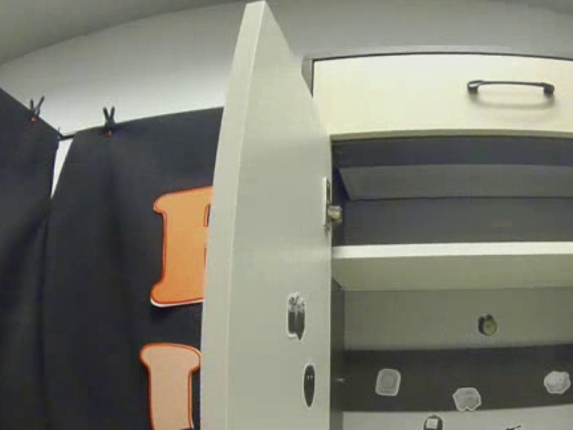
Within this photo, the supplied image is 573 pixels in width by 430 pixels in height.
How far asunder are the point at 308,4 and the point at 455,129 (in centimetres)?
155.7

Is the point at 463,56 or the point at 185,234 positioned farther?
the point at 185,234

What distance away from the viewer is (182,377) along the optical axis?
0.744 metres

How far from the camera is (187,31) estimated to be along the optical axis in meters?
1.190

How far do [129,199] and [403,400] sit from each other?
736mm

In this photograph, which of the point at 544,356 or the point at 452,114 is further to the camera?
the point at 544,356

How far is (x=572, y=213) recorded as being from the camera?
0.478 metres

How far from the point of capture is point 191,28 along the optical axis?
1.194 m

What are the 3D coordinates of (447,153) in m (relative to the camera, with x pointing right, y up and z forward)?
(0.152, 0.072, 0.386)

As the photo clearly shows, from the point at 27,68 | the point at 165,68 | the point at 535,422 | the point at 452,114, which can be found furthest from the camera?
the point at 27,68

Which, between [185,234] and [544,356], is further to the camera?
[185,234]

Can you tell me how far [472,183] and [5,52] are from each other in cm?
199.9

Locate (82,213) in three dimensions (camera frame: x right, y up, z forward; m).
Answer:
(-0.487, 0.023, 0.938)

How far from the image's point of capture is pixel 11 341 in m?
0.782

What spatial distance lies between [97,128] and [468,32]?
1.322 metres

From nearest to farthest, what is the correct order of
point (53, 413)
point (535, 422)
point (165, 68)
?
point (535, 422)
point (53, 413)
point (165, 68)

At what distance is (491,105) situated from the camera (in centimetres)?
34.7

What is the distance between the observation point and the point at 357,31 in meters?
1.488

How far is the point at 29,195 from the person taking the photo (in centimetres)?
94.8

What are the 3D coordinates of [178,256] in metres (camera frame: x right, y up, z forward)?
(-0.222, -0.092, 0.844)

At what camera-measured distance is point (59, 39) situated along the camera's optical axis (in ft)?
4.854

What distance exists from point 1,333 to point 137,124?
2.144ft

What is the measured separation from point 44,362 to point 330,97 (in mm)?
886
